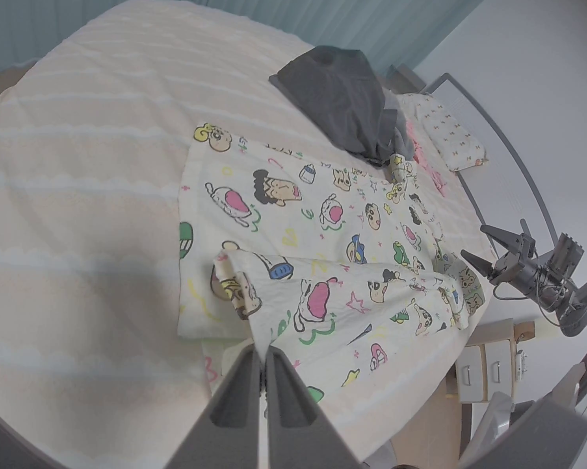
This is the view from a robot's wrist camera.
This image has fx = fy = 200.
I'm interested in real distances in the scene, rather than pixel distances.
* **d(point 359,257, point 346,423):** 7.7in
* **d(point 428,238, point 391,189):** 5.6in
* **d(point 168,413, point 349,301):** 6.5in
